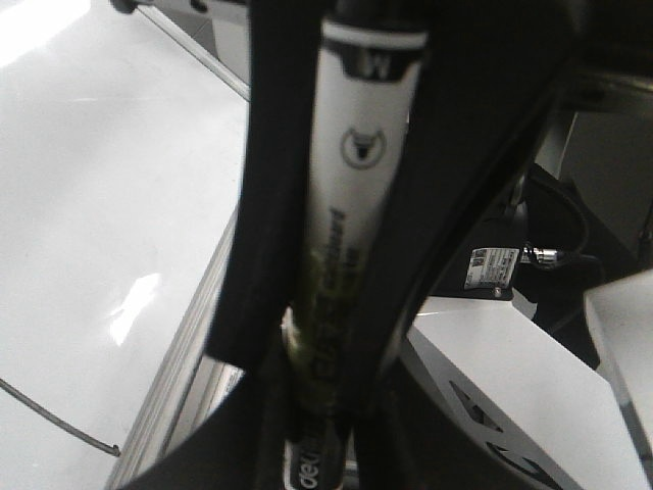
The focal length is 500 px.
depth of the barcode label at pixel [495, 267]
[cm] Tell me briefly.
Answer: 42.6 cm or so.
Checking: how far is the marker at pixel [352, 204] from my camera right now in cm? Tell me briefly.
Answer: 7.6 cm.
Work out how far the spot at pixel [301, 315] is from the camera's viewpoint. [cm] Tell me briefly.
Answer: Maybe 8.7 cm.
